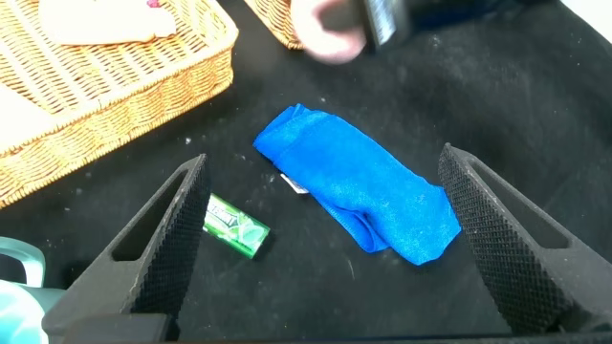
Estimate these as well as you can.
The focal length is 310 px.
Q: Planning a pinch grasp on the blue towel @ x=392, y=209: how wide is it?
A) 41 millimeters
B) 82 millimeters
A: B) 82 millimeters
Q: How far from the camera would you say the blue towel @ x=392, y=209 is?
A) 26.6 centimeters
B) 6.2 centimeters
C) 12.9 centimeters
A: A) 26.6 centimeters
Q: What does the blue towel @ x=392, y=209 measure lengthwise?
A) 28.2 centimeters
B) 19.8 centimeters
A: B) 19.8 centimeters
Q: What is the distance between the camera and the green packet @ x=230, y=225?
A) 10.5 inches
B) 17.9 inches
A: A) 10.5 inches
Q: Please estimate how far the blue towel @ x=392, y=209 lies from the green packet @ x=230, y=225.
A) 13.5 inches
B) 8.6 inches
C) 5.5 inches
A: C) 5.5 inches
